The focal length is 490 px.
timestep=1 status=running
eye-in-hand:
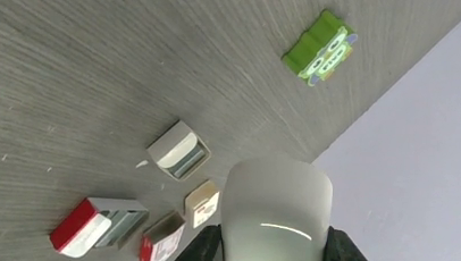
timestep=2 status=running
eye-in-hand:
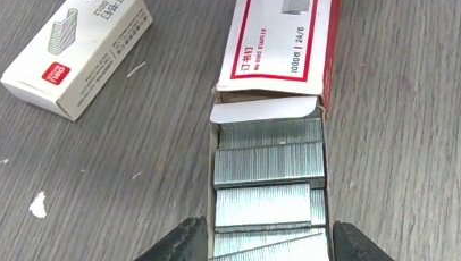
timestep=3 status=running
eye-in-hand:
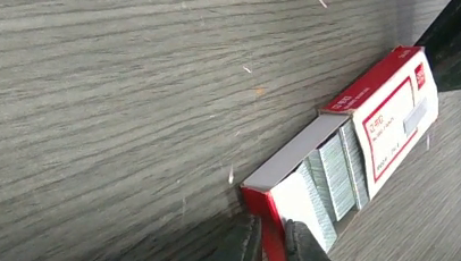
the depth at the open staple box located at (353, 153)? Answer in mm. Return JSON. {"result_mm": 171}
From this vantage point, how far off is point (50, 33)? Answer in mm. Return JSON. {"result_mm": 106}
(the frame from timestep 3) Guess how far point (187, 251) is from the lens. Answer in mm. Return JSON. {"result_mm": 134}
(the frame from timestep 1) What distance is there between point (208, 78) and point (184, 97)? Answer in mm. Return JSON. {"result_mm": 19}
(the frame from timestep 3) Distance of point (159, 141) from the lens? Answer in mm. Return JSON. {"result_mm": 127}
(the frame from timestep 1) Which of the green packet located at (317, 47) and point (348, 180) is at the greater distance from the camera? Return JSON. {"result": "point (348, 180)"}
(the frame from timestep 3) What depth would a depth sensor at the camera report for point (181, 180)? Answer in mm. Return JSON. {"result_mm": 132}
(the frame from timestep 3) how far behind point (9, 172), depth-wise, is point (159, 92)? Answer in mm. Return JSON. {"result_mm": 27}
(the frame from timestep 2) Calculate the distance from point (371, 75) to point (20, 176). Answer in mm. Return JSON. {"result_mm": 136}
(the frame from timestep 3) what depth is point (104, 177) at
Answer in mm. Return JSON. {"result_mm": 115}
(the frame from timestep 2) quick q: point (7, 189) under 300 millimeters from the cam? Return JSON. {"result": true}
